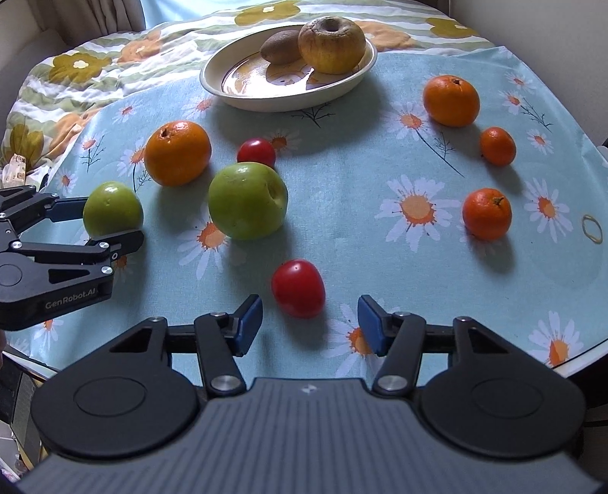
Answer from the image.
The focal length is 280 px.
Between pixel (185, 265) and pixel (122, 350), the more distant from the lens is pixel (185, 265).
Between pixel (382, 83) and pixel (122, 186), the more distant from the lens is pixel (382, 83).
Between pixel (530, 309) and pixel (128, 53), the more distant from the lens is pixel (128, 53).
The distance between the lens and pixel (298, 249) is 19.6 cm.
